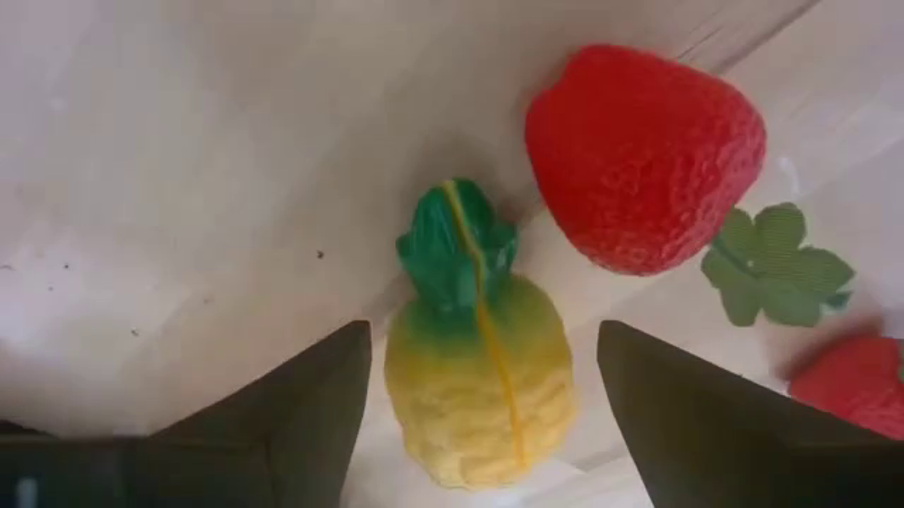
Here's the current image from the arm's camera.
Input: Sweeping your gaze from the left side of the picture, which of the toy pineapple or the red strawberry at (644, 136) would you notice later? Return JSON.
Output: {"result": "the red strawberry"}
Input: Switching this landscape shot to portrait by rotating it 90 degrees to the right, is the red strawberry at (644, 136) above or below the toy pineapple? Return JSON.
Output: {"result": "below"}
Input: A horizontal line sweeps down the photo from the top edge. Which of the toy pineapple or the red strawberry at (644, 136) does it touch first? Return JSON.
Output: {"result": "the red strawberry"}
